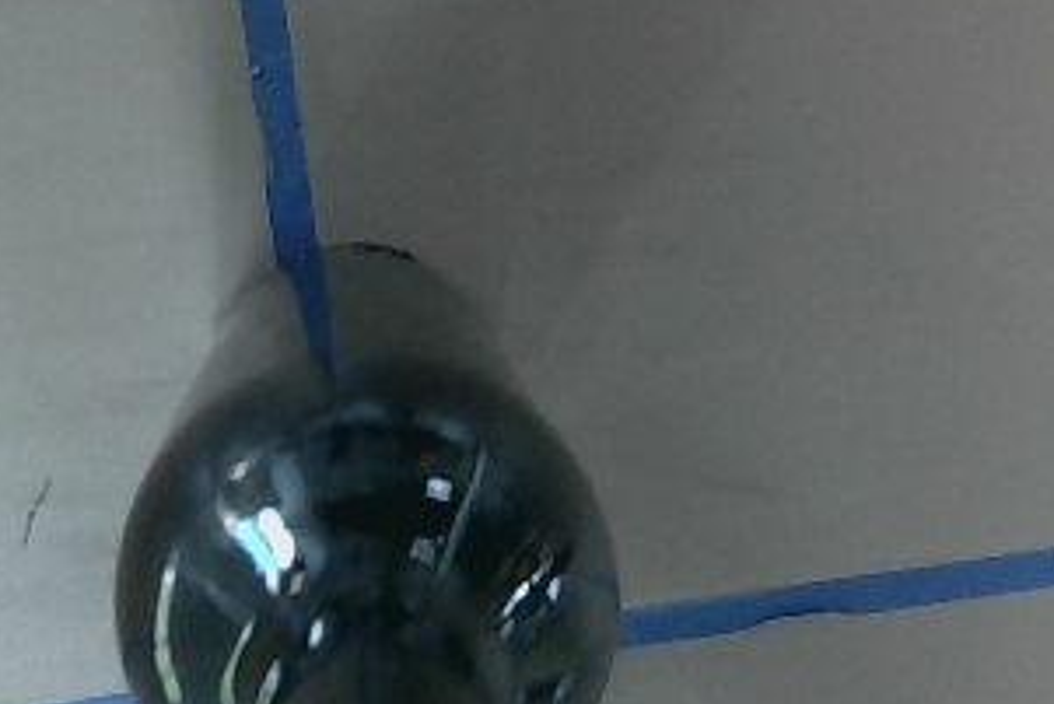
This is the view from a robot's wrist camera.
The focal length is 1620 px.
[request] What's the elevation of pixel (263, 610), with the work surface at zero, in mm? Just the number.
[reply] 153
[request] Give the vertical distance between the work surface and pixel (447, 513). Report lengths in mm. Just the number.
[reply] 146
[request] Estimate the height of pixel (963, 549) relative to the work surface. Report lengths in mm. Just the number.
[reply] 0
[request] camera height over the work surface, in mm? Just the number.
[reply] 370
